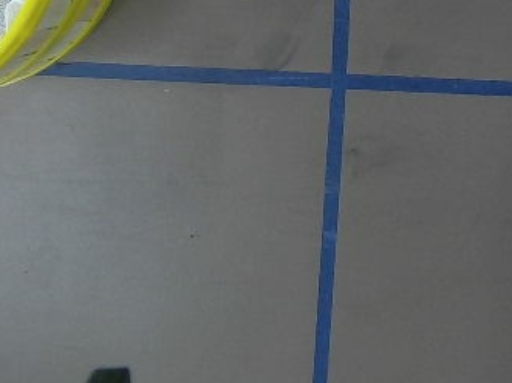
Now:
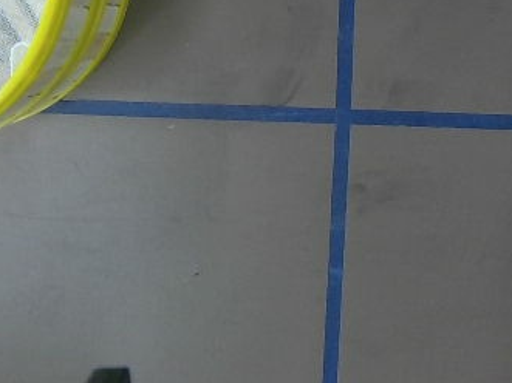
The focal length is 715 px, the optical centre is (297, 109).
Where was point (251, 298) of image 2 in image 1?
[245, 261]
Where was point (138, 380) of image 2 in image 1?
[134, 340]
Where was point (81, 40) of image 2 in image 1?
[76, 0]
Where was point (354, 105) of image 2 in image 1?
[350, 70]
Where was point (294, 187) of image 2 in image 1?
[289, 151]
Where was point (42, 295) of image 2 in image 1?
[39, 256]
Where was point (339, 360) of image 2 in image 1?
[332, 322]
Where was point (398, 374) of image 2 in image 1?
[390, 337]
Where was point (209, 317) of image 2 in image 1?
[204, 279]
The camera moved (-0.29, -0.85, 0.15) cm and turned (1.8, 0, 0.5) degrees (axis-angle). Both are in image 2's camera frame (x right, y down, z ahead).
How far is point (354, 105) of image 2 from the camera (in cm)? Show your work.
Same point in image 1: (350, 70)
Lens distortion: small
With the camera's turn undone = (350, 70) rotated by (-1.8, 0, -0.5) degrees = (350, 92)
Parallax in y = 92 - 105 = -13 px
Pixels from centre = 92 - 109 = -17 px
Depth = (focal length * move down - pixels from centre * move ahead) / parallax = (715 * (-0.85) - (-17) * 0.15) / (-13) = (-607.75 - (-2.55)) / (-13) = -605.2 / (-13) = 46.6 cm
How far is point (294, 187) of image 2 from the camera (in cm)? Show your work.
Same point in image 1: (289, 151)
Lens distortion: small
With the camera's turn undone = (289, 151) rotated by (-1.8, 0, -0.5) degrees = (289, 174)
Parallax in y = 174 - 187 = -13 px
Pixels from centre = 174 - 109 = 65 px
Depth = (focal length * move down - pixels from centre * move ahead) / parallax = (715 * (-0.85) - 65 * 0.15) / (-13) = (-607.75 - 9.75) / (-13) = -617.5 / (-13) = 47.5 cm
